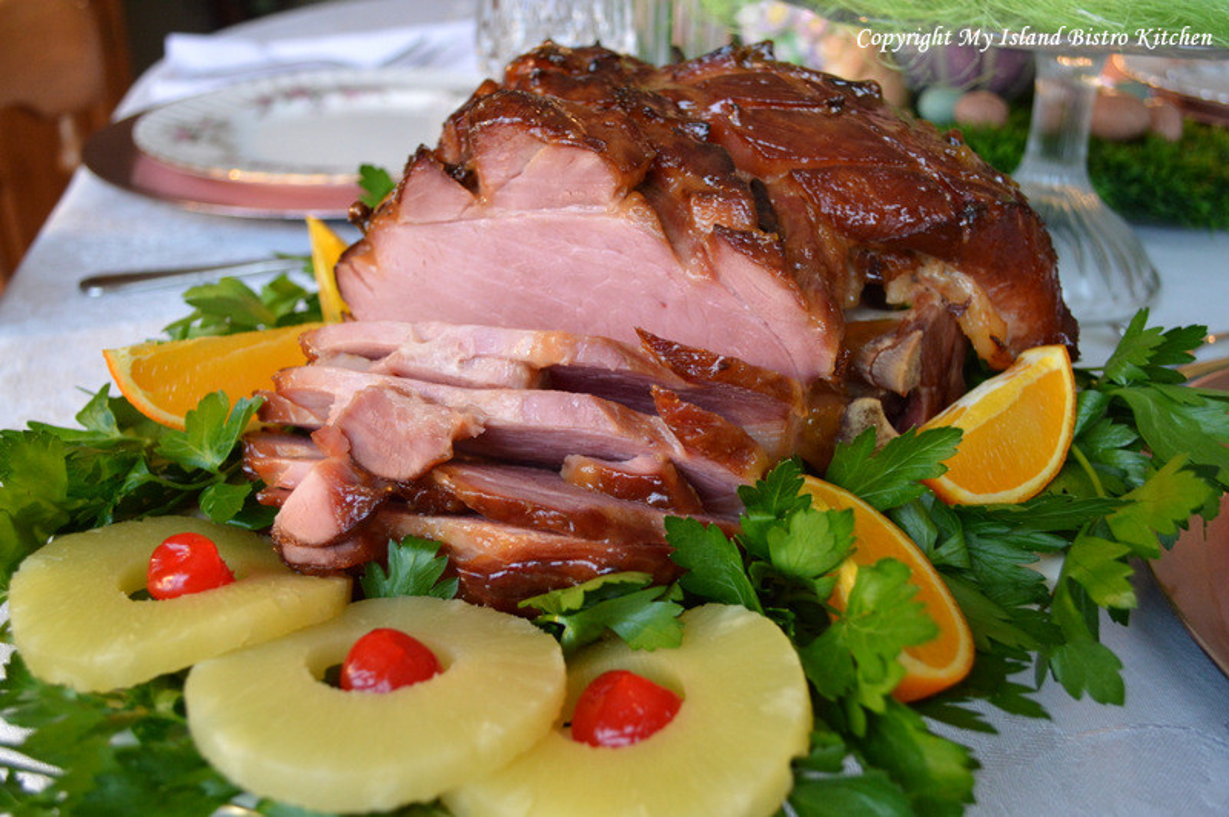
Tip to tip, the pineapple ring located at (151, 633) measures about 0.084 m.
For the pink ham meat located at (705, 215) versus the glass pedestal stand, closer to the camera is the pink ham meat.
